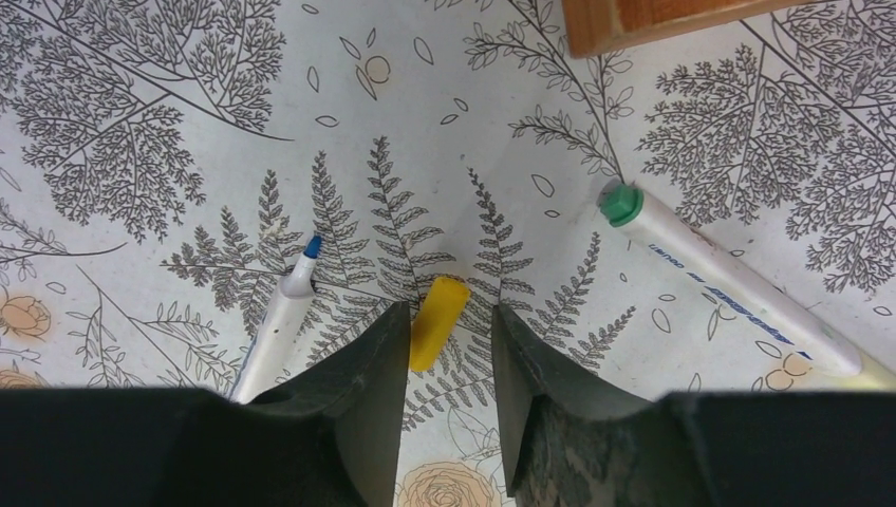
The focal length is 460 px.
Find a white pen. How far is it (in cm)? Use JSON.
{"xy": [272, 348], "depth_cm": 15.1}
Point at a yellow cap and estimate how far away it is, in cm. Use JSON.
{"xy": [449, 293], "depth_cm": 14.5}
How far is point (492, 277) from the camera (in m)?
0.15
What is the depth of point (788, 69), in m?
0.12
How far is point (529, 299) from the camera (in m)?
0.15
